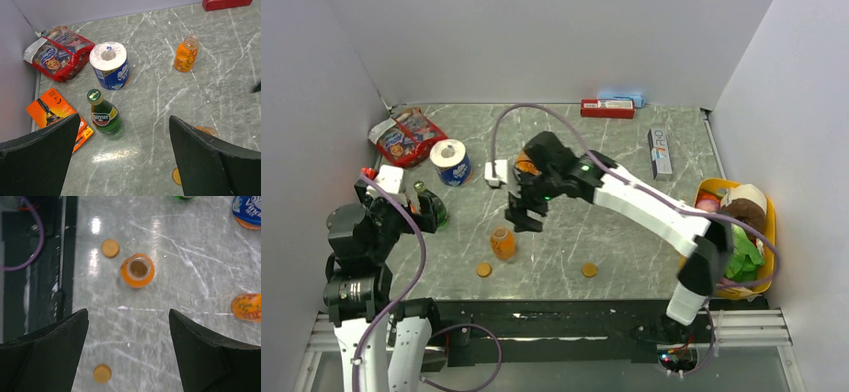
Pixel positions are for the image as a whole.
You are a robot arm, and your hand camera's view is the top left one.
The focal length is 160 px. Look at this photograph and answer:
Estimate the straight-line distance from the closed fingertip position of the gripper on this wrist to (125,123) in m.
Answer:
0.309

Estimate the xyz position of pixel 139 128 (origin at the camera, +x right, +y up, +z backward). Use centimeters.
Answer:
(2.6, -8.3, -44.5)

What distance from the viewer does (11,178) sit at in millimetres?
66

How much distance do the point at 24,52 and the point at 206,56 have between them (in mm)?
627

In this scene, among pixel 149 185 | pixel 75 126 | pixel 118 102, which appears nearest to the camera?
pixel 75 126

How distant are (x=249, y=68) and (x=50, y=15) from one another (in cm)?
74.9

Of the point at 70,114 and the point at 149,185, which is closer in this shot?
the point at 149,185

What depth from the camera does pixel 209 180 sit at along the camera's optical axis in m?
0.074

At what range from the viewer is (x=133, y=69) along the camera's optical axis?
539 mm

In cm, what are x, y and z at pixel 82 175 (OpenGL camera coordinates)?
(-11.9, -19.2, -39.9)

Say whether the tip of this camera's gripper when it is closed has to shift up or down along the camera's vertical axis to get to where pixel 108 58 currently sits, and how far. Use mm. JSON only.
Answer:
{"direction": "up", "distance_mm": 127}

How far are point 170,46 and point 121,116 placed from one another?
1.025 ft

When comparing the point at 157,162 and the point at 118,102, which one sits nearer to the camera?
the point at 157,162

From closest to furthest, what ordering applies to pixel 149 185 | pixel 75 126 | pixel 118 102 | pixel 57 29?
pixel 75 126, pixel 149 185, pixel 118 102, pixel 57 29

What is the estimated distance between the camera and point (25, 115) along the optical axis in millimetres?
490

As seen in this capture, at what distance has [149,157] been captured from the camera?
16.08 inches

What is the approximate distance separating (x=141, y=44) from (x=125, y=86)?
18.4 cm

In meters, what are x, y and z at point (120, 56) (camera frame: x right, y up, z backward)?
(-0.027, 0.116, -0.434)

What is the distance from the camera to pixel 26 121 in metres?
0.488

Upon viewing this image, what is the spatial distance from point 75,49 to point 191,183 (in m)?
0.521

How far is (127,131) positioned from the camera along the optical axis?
443 mm

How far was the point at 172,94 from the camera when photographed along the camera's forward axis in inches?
19.15

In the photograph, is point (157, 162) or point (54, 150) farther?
point (157, 162)

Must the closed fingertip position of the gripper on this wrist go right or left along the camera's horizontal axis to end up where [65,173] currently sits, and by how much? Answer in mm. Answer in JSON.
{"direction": "left", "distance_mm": 43}

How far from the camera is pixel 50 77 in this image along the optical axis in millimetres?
504

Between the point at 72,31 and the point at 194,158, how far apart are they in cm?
69.1

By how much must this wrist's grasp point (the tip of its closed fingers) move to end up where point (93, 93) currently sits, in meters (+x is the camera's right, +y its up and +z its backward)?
(-0.059, 0.027, -0.137)
